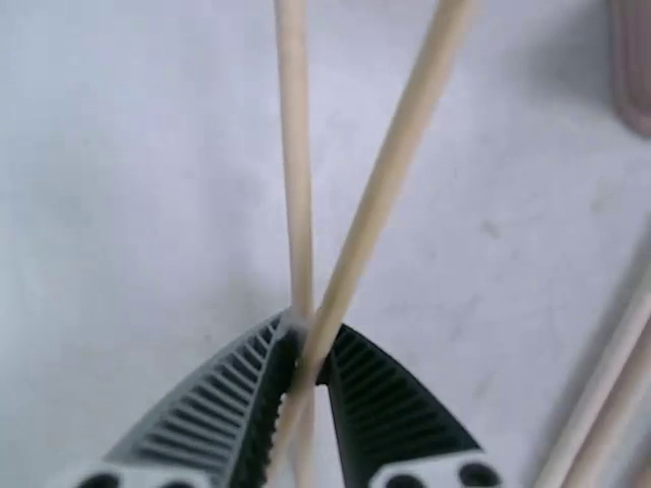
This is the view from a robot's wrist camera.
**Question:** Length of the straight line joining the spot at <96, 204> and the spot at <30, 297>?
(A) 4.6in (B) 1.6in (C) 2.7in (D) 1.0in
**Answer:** B

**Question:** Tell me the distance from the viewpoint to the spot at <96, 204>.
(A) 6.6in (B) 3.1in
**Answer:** A

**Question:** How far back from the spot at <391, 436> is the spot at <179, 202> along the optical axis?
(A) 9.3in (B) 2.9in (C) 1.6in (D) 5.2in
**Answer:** B

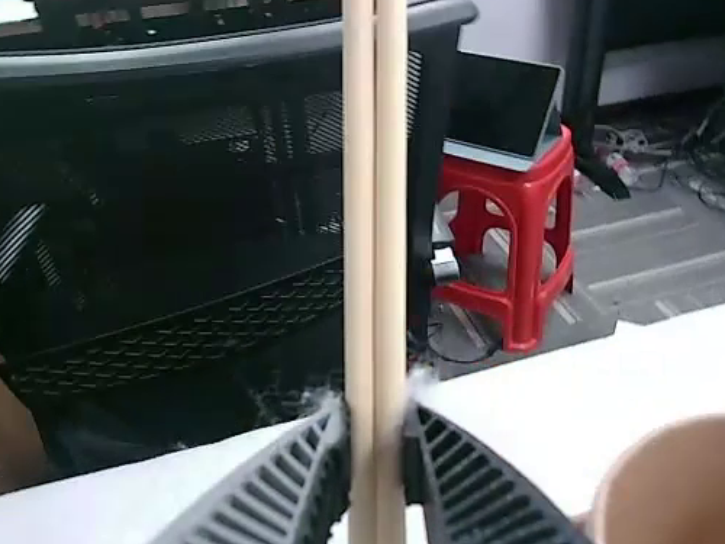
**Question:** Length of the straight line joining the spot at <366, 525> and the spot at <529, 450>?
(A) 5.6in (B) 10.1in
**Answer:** B

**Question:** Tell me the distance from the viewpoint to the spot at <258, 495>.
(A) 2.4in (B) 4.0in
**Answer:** B

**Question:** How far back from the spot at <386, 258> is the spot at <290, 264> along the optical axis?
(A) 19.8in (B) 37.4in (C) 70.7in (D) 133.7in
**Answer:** A

